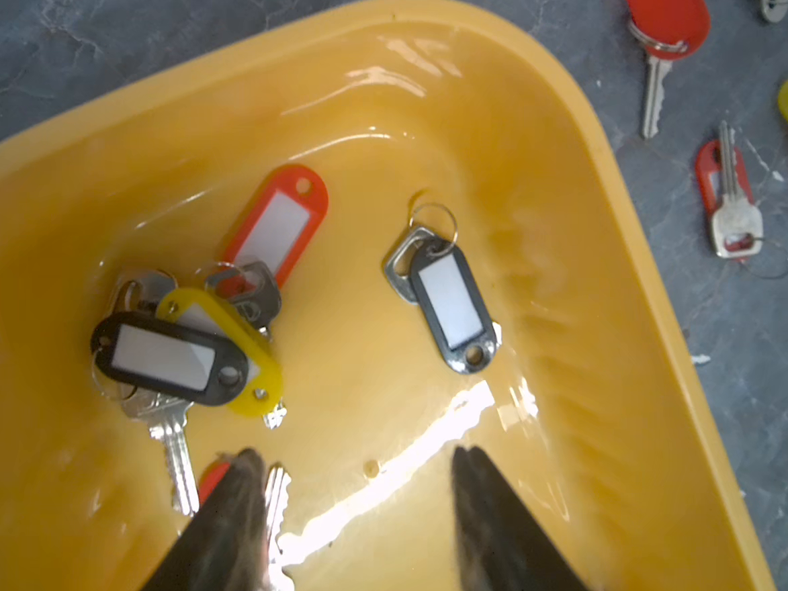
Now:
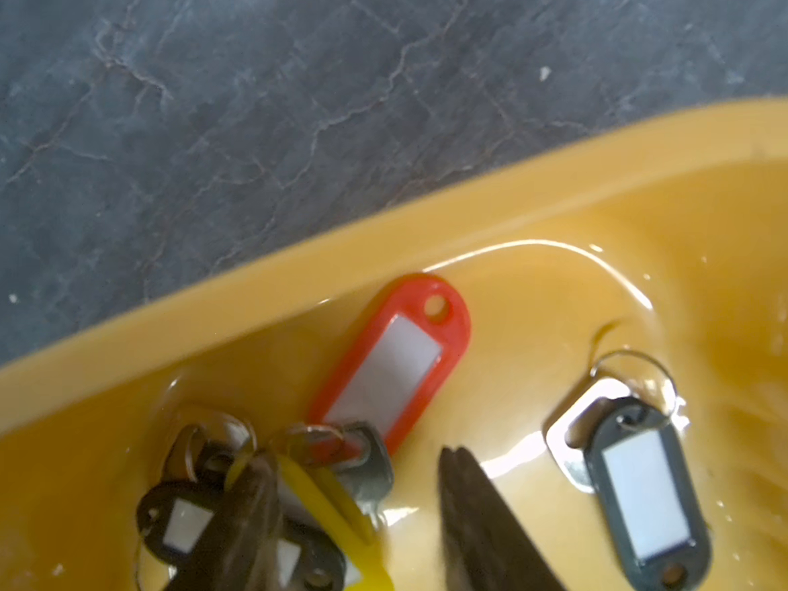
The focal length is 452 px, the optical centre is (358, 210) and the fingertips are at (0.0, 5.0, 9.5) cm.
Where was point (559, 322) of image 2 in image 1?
[386, 192]
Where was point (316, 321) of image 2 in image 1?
[219, 202]
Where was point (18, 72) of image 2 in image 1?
out of view
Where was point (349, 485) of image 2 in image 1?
[249, 308]
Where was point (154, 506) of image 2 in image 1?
[104, 335]
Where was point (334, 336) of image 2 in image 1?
[233, 211]
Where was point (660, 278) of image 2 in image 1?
[443, 154]
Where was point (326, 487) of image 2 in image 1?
[231, 311]
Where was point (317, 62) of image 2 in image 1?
[207, 26]
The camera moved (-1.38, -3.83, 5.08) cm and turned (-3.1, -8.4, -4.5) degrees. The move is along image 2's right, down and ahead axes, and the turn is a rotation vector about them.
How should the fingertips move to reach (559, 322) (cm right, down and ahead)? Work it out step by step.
In image 1: (386, 192)
Lens distortion: small
Without the rotation = (386, 192) rotated by (3.1, 8.4, 4.5) degrees = (456, 172)
Parallax in y = 172 - 322 = -150 px
Pixels from centre = 172 - 210 = -38 px
Depth = (focal length · move down - pixels from centre · move ahead) / parallax = (452 · (-3.83) - (-38) · 5.08) / (-150) = (-1731.16 - (-193.04)) / (-150) = -1538.12 / (-150) = 10.3 cm
Right of the camera ≈ 4.6 cm
Down from the camera ≈ 2.4 cm
From the fingertips = (right, down, depth) - fingertips = (4.6, 2.4, 10.3) - (0.0, 5.0, 9.5) = (4.6, -2.6, 0.8) cm
Would the fingertips close on that exact spot? no
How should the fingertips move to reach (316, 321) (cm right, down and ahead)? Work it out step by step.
In image 1: (219, 202)
Lens distortion: small
Without the rotation = (219, 202) rotated by (3.1, 8.4, 4.5) degrees = (290, 170)
Parallax in y = 170 - 321 = -151 px
Pixels from centre = 170 - 210 = -40 px
Depth = (focal length · move down - pixels from centre · move ahead) / parallax = (452 · (-3.83) - (-40) · 5.08) / (-151) = (-1731.16 - (-203.2)) / (-151) = -1527.96 / (-151) = 10.1 cm
Right of the camera ≈ -0.9 cm
Down from the camera ≈ 2.3 cm
From the fingertips = (right, down, depth) - fingertips = (-0.9, 2.3, 10.1) - (0.0, 5.0, 9.5) = (-0.9, -2.7, 0.6) cm
Would the fingertips close on that exact spot? no
